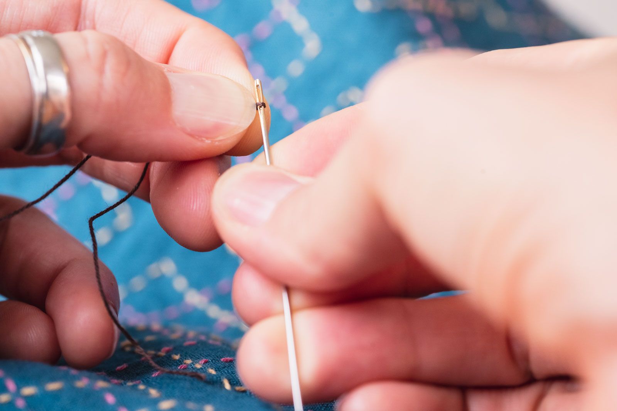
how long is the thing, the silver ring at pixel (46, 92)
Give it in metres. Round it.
0.02 m

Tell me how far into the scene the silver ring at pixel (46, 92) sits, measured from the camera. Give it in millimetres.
120 mm

